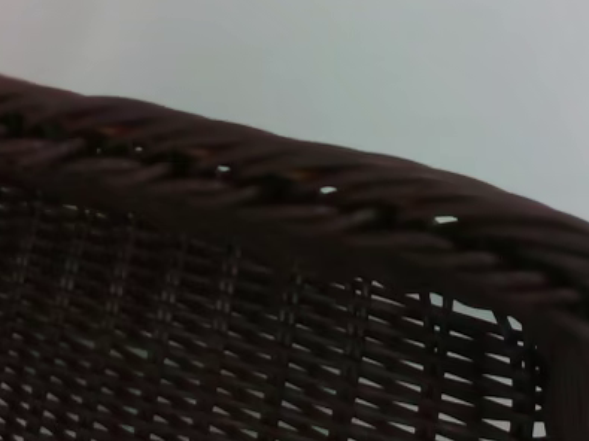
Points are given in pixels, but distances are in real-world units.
The direct distance between the spot at (208, 26) and the spot at (199, 49) works out to 0.009m.
The direct distance between the spot at (418, 21) and the spot at (46, 364) works out to 0.160m.
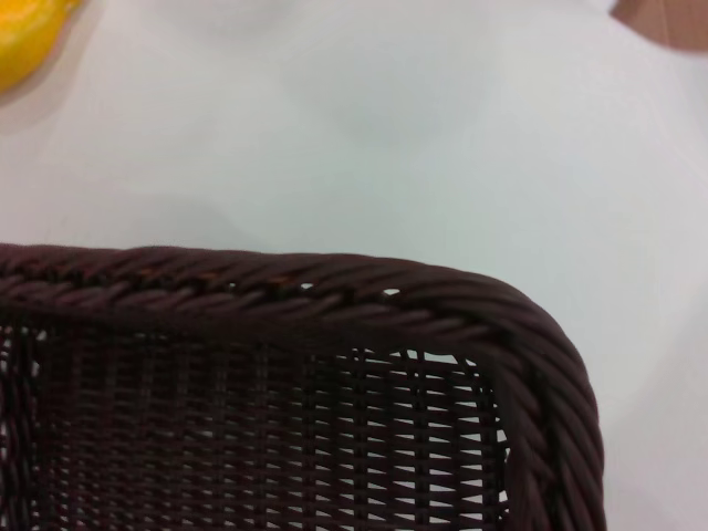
The direct distance between the spot at (54, 210) and the banana @ (28, 38) works out to 0.077m.
The direct distance between the spot at (405, 465) and the spot at (19, 404) works out to 0.156m.
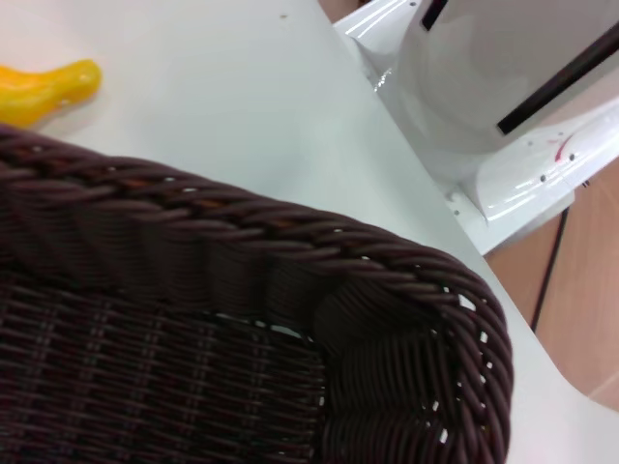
The direct distance between the banana @ (48, 87) and the spot at (368, 263) works out to 0.165m.
The direct distance between the spot at (71, 114) and the spot at (125, 348) works out to 0.107m.
